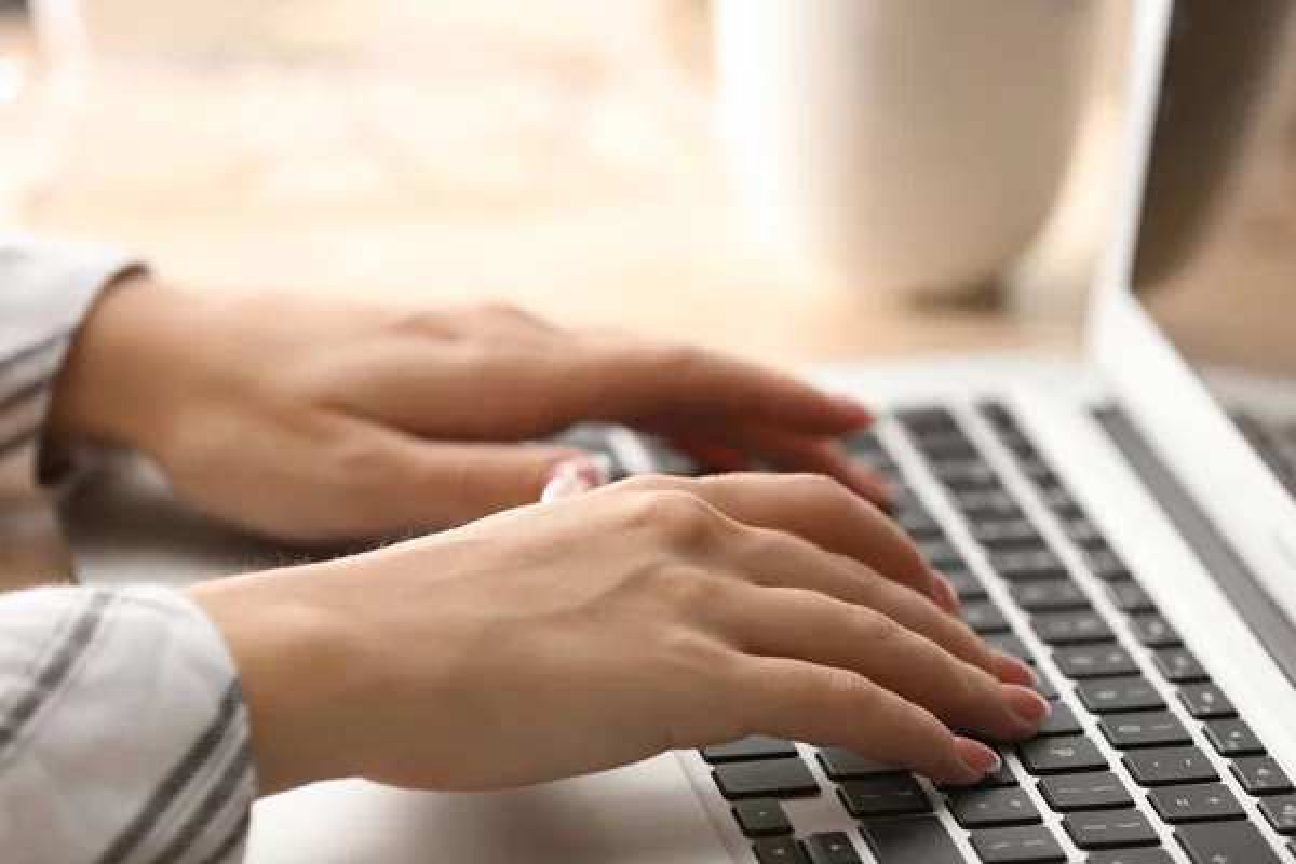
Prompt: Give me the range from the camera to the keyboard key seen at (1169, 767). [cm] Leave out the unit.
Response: 50.9

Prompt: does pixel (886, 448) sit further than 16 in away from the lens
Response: Yep

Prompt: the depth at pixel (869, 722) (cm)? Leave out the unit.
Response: 49.9

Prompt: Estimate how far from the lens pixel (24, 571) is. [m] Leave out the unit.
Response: 0.586

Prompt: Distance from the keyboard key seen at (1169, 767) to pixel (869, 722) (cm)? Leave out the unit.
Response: 5.4

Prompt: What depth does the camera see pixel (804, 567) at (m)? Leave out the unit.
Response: 0.523

